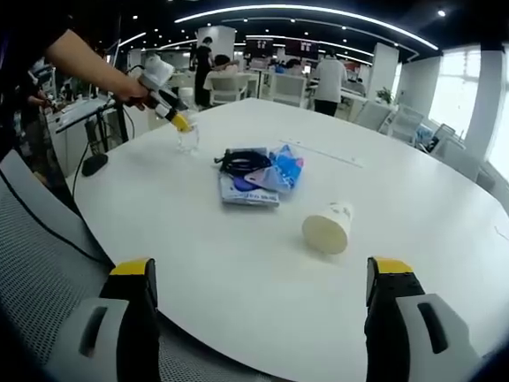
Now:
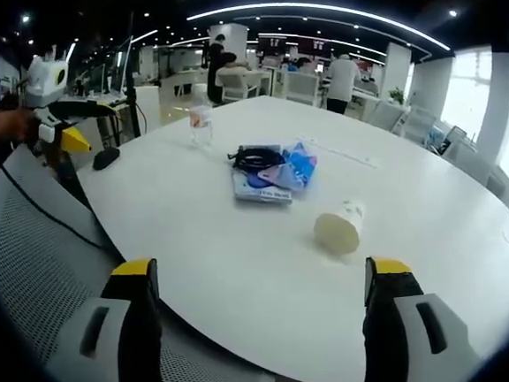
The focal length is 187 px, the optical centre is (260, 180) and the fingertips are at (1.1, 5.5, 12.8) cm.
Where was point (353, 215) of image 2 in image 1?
[341, 216]
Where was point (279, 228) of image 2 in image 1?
[267, 231]
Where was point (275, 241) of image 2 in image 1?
[263, 244]
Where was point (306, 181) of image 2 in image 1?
[292, 183]
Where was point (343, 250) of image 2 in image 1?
[331, 251]
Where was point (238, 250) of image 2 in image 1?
[226, 254]
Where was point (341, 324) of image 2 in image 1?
[333, 324]
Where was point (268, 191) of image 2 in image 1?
[255, 194]
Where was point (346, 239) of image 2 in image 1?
[335, 240]
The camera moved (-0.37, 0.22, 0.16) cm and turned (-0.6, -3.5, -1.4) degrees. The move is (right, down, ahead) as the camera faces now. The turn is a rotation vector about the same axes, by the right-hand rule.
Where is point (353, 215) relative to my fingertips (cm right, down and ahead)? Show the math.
In image 1: (341, 216)
Lens distortion: too large to triangulate
Estimated depth ≈ 24.7 cm
Right of the camera ≈ 13.7 cm
Down from the camera ≈ 5.1 cm
From the fingertips = (right, down, depth) - fingertips = (13.7, 5.1, 24.7) - (1.1, 5.5, 12.8) = (12.6, -0.4, 11.9) cm
If I closed now, would that point be between the fingertips? no
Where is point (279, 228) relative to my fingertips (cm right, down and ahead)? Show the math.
In image 1: (267, 231)
Lens distortion: small
Without the rotation = (267, 231) rotated by (0.6, 3.5, 1.4) degrees = (277, 229)
Shift in x = 277 - 279 = -2 px, too small to triangulate
Estimated depth ≈ 29.9 cm
Right of the camera ≈ 3.2 cm
Down from the camera ≈ 7.9 cm
From the fingertips = (right, down, depth) - fingertips = (3.2, 7.9, 29.9) - (1.1, 5.5, 12.8) = (2.1, 2.4, 17.1) cm
If I closed now, would that point be between the fingertips? no
